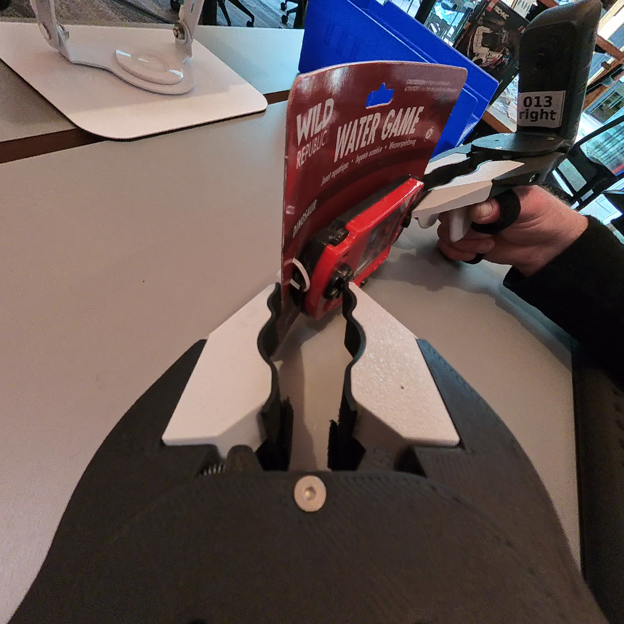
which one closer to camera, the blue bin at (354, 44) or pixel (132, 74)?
pixel (132, 74)
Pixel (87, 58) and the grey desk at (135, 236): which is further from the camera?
pixel (87, 58)
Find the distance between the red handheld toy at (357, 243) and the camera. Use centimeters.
14.9 centimeters
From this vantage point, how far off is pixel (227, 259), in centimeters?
21.0 centimeters
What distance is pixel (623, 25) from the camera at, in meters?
3.107 meters
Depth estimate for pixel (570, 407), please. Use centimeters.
27.5 centimeters
